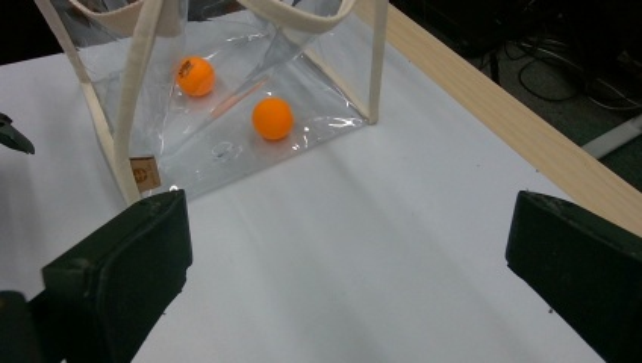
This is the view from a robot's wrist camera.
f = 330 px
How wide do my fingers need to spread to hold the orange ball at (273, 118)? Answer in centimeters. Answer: approximately 3.7 centimeters
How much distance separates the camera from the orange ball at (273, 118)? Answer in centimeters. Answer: approximately 30.7 centimeters
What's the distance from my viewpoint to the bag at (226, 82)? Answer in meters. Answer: approximately 0.378 meters
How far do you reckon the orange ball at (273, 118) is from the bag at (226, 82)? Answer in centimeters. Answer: approximately 11.1 centimeters
